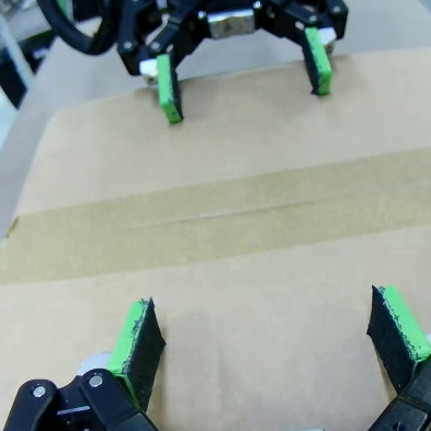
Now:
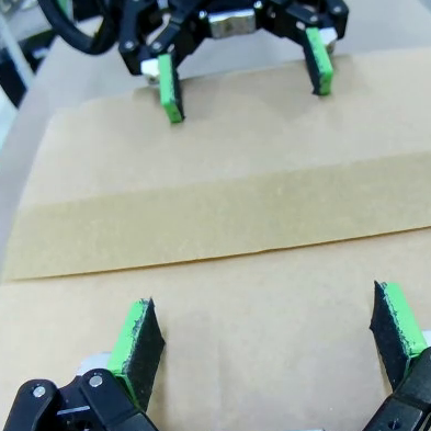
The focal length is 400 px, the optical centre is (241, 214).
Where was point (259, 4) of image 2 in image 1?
[258, 4]
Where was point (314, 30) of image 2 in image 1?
[313, 30]
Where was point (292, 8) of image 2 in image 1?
[291, 8]
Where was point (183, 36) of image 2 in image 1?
[182, 36]
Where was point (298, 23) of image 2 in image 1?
[297, 23]
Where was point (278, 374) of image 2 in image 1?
[274, 374]
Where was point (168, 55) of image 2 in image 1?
[167, 55]
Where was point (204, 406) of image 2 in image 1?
[201, 405]
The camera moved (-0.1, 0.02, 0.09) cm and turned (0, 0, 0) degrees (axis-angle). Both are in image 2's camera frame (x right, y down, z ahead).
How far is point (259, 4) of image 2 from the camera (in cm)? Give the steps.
Same point in image 1: (258, 4)
Lens distortion: too large to triangulate
Estimated depth ≈ 24.9 cm
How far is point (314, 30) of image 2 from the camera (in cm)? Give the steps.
Same point in image 1: (313, 30)
Lens distortion: too large to triangulate
Estimated depth ≈ 23.7 cm
